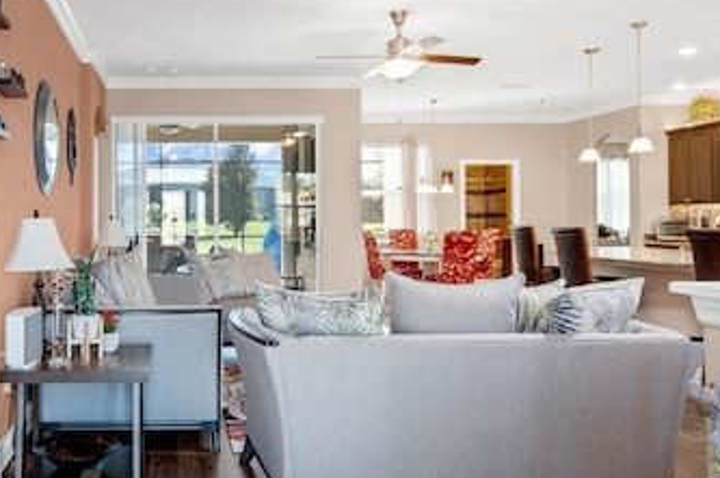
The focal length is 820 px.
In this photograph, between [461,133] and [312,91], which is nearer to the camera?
[312,91]

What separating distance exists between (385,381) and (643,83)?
7.27 m

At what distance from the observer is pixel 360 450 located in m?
3.04

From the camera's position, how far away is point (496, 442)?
3133mm

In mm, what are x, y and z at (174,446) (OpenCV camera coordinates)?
(-1014, 1131, 4327)

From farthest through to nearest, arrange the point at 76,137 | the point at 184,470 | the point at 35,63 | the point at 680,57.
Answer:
the point at 680,57
the point at 76,137
the point at 35,63
the point at 184,470

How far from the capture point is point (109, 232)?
21.5 feet

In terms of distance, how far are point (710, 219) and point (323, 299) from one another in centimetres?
763

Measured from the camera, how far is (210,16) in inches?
235

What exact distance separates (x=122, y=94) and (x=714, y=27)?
5.52 meters

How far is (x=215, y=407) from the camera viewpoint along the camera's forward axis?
13.9 ft

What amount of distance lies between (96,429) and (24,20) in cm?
230

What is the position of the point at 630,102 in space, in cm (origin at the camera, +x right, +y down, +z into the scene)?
(328, -165, 1046)

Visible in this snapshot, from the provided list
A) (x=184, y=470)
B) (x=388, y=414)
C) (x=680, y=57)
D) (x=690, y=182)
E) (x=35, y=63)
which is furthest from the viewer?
(x=690, y=182)

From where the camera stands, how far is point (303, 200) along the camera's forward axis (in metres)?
8.71

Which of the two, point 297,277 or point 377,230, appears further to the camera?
point 377,230

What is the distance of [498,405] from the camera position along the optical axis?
3120 mm

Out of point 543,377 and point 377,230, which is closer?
point 543,377

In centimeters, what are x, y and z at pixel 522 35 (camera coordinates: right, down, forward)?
(130, -165, 690)

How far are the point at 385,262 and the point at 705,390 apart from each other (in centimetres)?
879

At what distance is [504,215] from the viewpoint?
41.5 ft

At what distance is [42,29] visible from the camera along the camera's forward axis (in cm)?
499

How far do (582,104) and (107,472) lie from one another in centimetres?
864
